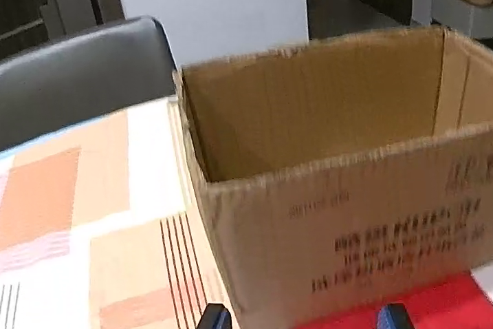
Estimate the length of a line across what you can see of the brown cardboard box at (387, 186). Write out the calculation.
Actual size ~ 19.9 cm
Edges: (347, 37), (414, 286)
Apparent size = sqrt((414 - 347)**2 + (286 - 37)**2) = 258 px
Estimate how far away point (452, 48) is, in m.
0.329
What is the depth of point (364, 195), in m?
0.221
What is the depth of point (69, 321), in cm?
31.3
